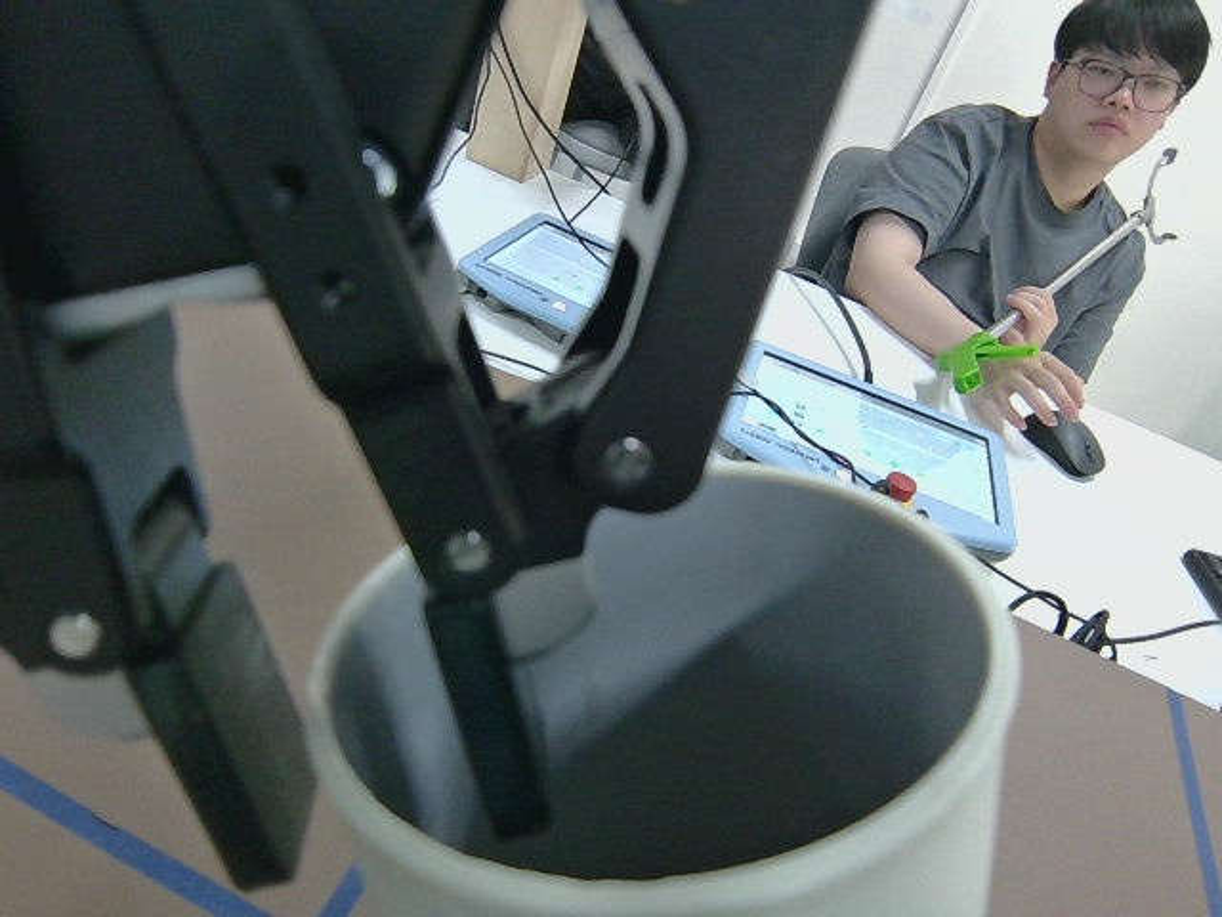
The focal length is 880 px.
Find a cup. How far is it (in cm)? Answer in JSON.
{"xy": [770, 725], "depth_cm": 14.8}
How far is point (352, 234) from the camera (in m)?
0.081
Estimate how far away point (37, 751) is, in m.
0.356
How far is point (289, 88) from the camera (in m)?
0.076
